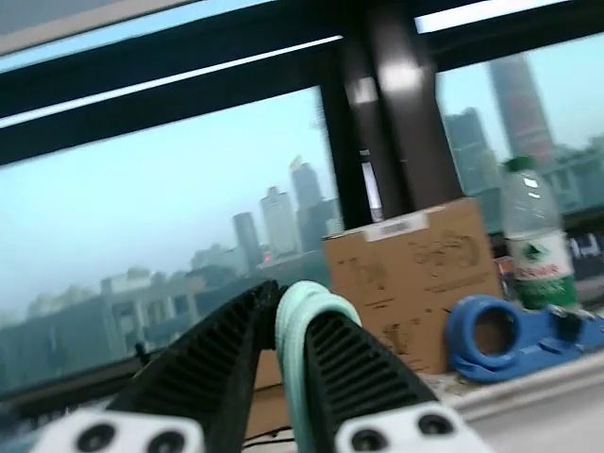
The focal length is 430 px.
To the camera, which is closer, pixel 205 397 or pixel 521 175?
pixel 205 397

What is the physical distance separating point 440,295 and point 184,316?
431mm

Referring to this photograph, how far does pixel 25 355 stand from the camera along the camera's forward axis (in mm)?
733

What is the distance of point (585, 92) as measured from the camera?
2.294 feet

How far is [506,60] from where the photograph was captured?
700mm

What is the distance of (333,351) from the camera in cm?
10.2

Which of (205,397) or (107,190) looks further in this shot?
(107,190)

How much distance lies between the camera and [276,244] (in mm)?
729

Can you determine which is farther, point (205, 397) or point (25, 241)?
point (25, 241)

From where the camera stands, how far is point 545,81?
2.295 feet

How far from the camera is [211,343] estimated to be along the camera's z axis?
103 millimetres

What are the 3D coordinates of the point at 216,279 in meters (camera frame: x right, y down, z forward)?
(-0.141, 0.102, 0.732)

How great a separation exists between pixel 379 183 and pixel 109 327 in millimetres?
515

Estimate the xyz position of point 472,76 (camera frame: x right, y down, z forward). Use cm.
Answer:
(28.2, -23.4, 70.0)

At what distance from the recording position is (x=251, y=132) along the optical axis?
0.724m

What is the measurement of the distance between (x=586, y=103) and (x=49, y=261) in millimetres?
937

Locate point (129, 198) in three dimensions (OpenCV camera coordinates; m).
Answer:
(-0.290, -0.037, 0.734)

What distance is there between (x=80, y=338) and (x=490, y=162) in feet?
2.445

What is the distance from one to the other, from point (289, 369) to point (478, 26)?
0.723 metres

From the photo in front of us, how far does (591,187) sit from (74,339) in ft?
2.938

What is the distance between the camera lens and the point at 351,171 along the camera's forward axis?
0.689 meters
